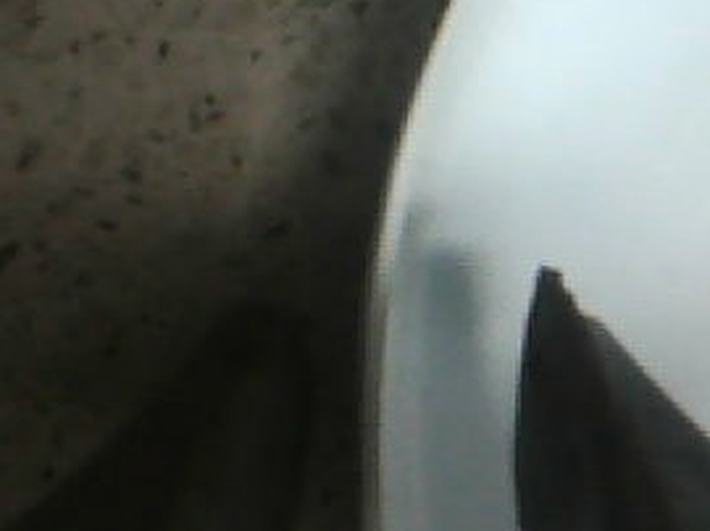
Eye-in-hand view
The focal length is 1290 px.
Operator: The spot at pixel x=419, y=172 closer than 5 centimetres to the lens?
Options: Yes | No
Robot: No
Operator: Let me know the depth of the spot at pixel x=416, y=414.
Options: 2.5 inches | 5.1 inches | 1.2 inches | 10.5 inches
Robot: 5.1 inches
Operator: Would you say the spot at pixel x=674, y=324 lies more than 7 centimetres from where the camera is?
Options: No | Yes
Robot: Yes
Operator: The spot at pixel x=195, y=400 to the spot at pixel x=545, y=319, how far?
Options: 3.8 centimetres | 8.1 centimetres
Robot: 3.8 centimetres
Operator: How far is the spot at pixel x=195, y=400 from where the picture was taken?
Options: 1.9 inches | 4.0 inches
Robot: 4.0 inches
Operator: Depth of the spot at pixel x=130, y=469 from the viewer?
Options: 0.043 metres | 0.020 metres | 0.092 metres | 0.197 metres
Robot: 0.092 metres
